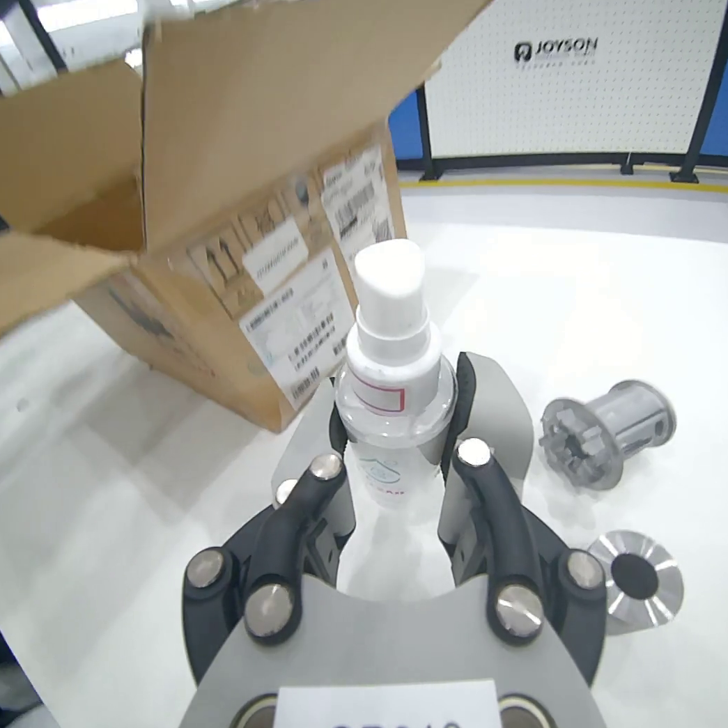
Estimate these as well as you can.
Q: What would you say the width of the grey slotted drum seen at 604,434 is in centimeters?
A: In reality, the grey slotted drum seen at 604,434 is 5 cm wide.
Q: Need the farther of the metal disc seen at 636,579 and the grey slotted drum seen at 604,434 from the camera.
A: Measured from the camera, the farther of the metal disc seen at 636,579 and the grey slotted drum seen at 604,434 is the grey slotted drum.
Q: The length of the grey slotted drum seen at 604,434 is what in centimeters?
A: Taking its longest dimension, the grey slotted drum seen at 604,434 measures about 8 cm.
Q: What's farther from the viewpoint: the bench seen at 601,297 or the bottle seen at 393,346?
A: Comparing how far the bench seen at 601,297 and the bottle seen at 393,346 are from the camera, the farther is the bench.
